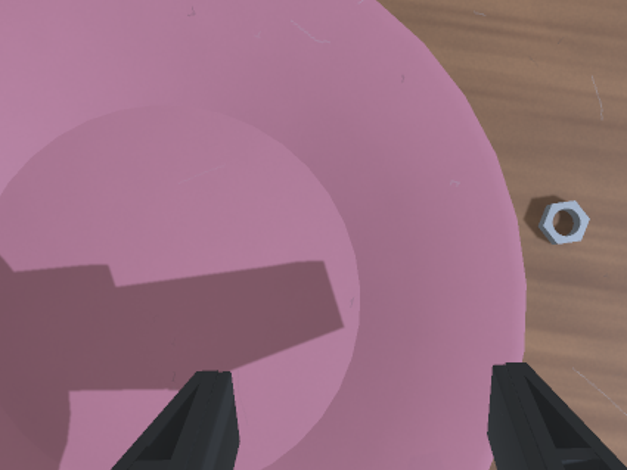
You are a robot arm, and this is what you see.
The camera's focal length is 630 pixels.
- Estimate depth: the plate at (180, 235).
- ~15.4 centimeters
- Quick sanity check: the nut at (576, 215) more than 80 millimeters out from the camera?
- yep
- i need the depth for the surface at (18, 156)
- ~15.7 centimeters
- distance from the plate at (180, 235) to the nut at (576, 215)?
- ~9.4 centimeters
